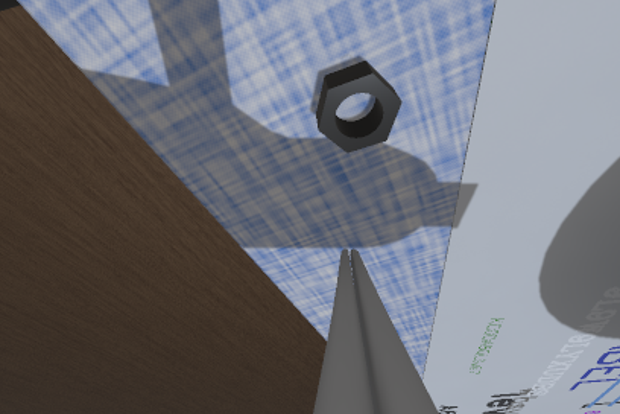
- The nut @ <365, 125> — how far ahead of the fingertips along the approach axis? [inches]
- 0.5 inches
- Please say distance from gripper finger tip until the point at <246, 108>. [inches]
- 2.2 inches
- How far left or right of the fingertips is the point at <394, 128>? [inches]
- 0.5 inches right
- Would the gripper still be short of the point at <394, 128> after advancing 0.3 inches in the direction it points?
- Yes
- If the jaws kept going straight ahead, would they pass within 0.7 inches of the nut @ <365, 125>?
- No
